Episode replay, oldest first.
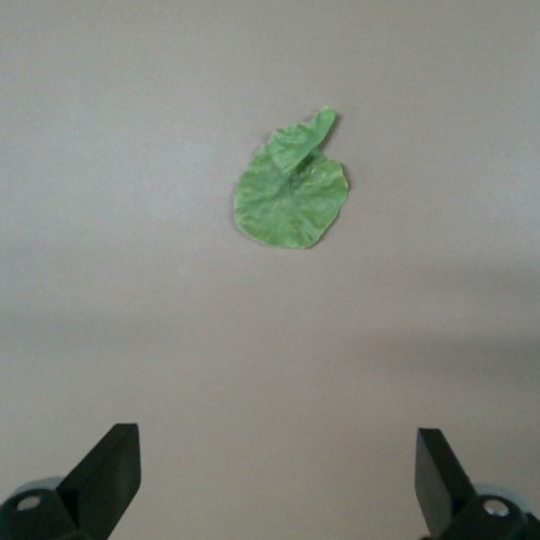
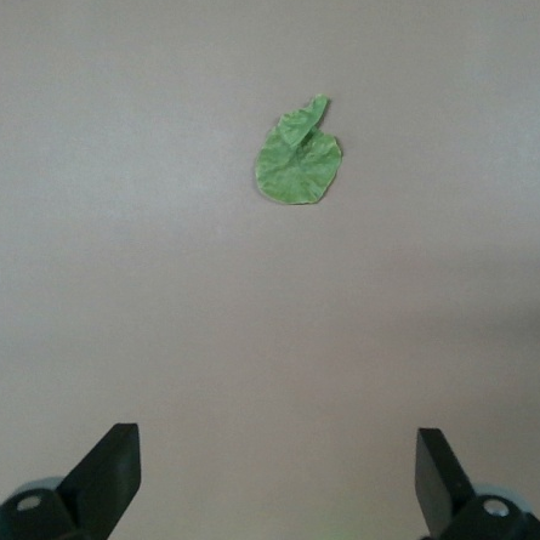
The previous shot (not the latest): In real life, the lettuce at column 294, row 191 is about 5.8 inches long.
